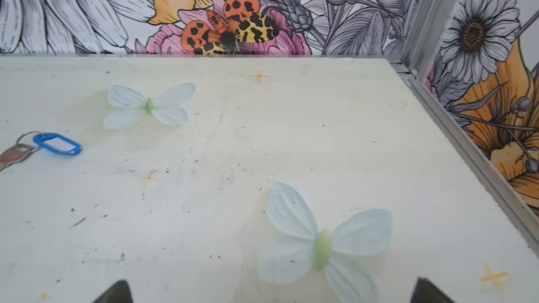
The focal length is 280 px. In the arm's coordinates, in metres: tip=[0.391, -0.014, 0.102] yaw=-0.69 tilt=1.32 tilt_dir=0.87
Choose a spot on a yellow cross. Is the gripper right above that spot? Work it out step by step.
Yellow cross: at (492, 278)
Going straight down, the gripper lands: below the image
Error right in the image ≈ 0.166 m
Error up in the image ≈ 0.050 m
Image right, in the arm's axes = (cos(yaw), sin(yaw)) = (cos(-0.69), sin(-0.69)) = (0.771, -0.637)
Image up, in the arm's axes = (-sin(yaw), cos(yaw)) = (0.637, 0.771)
Move = error right * image right + error up * image up = 0.166 * (0.771, -0.637) + 0.050 * (0.637, 0.771) = (0.160, -0.067) m
Goal = tip + move = (0.391, -0.014) + (0.160, -0.067) = (0.551, -0.081) m
Distance to move = sqrt(0.160^2 + (-0.067)^2) = 0.173 m
Lined up (within 0.02 m)? 0.173 >= 0.02, so no
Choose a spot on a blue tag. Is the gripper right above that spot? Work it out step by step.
Blue tag: at (51, 142)
Going straight down, the gripper lands: below the image
Error right in the image ≈ -0.209 m
Error up in the image ≈ 0.168 m
Image right, in the arm's axes = (cos(yaw), sin(yaw)) = (cos(-0.69), sin(-0.69)) = (0.771, -0.637)
Image up, in the arm's axes = (-sin(yaw), cos(yaw)) = (0.637, 0.771)
Move = error right * image right + error up * image up = -0.209 * (0.771, -0.637) + 0.168 * (0.637, 0.771) = (-0.054, 0.263) m
Goal = tip + move = (0.391, -0.014) + (-0.054, 0.263) = (0.337, 0.249) m
Distance to move = sqrt((-0.054)^2 + 0.263^2) = 0.268 m
Lined up (within 0.02 m)? 0.268 >= 0.02, so no
